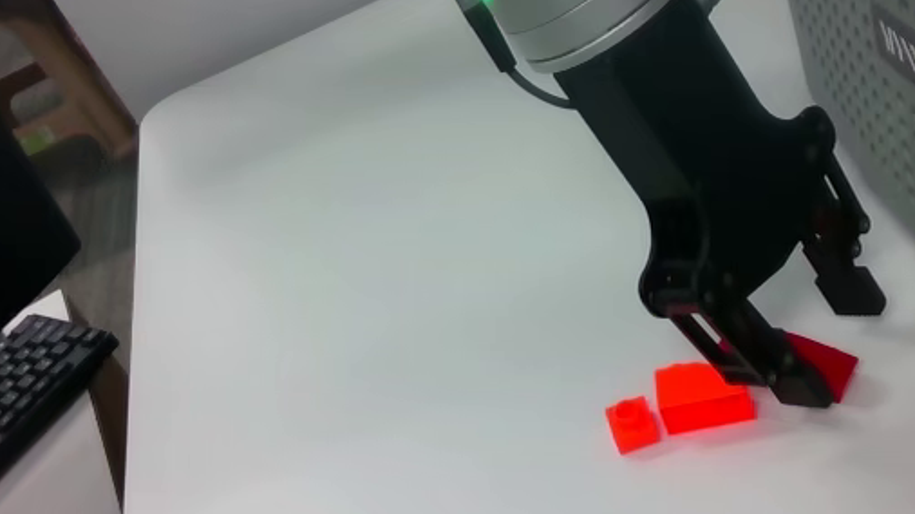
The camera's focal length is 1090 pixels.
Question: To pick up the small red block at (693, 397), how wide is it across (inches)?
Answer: It's about 1.2 inches across.

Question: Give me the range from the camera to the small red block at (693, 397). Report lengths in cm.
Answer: It's about 39.0 centimeters away.

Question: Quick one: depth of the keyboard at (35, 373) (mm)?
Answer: Its depth is about 913 millimeters.

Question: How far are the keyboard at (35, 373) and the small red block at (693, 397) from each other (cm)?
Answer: Estimated: 69.1 centimeters.

